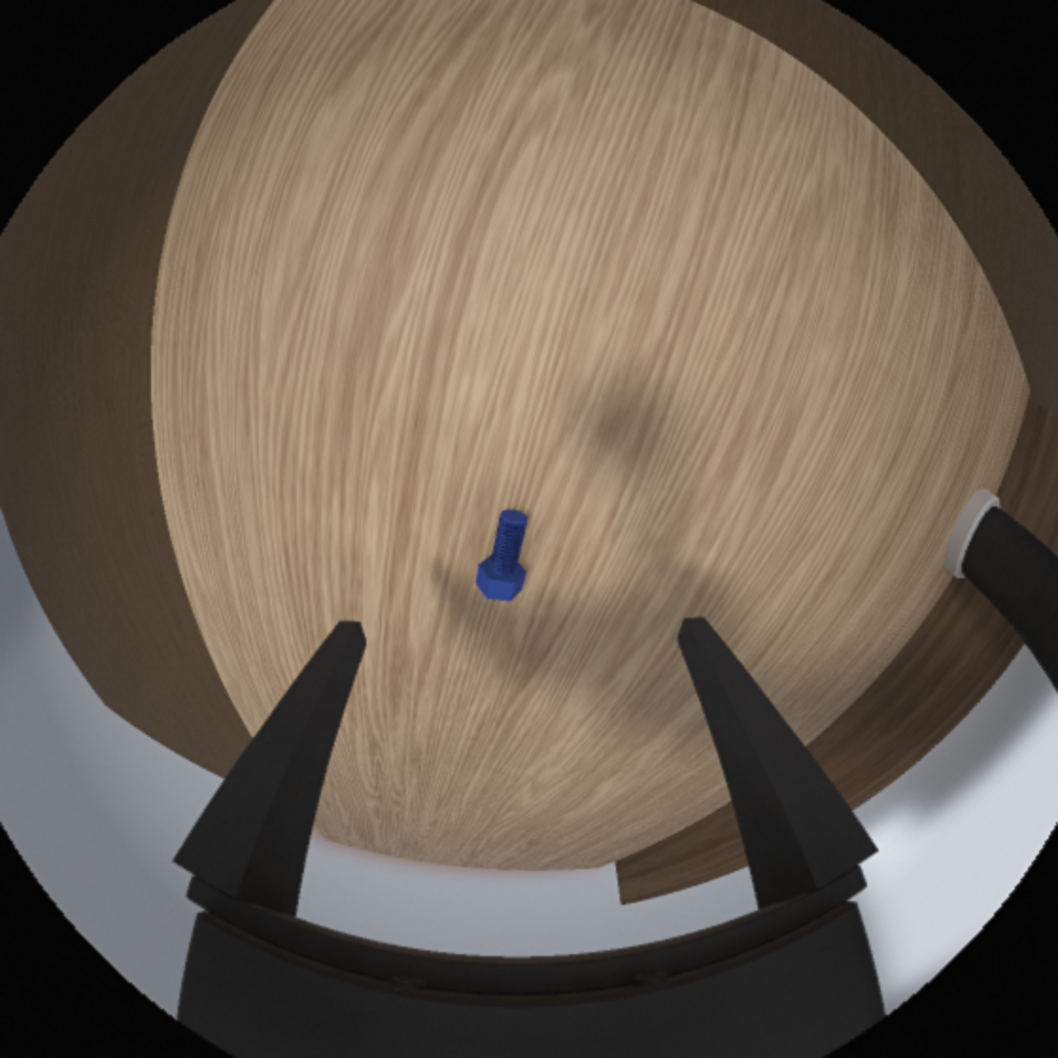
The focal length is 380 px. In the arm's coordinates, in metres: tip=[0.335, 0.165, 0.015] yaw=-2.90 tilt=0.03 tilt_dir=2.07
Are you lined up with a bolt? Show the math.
Bolt: pixel (503, 565)
Where the gripper would land: (519, 525)
Offset right in the image ≈ -0.008 m
Offset up in the image ≈ -0.010 m
Image right, in the arm's axes = (cos(yaw), sin(yaw)) = (cos(-2.90), sin(-2.90)) = (-0.971, -0.239)
Image up, in the arm's axes = (-sin(yaw), cos(yaw)) = (0.239, -0.971)
Move = offset right * image right + offset up * image up = -0.008 * (-0.971, -0.239) + (-0.010) * (0.239, -0.971) = (0.005, 0.012) m
Goal = tip + move = (0.335, 0.165) + (0.005, 0.012) = (0.340, 0.177) m
Distance to move = sqrt(0.005^2 + 0.012^2) = 0.013 m
Lined up (within 0.02 m)? 0.013 < 0.02, so yes
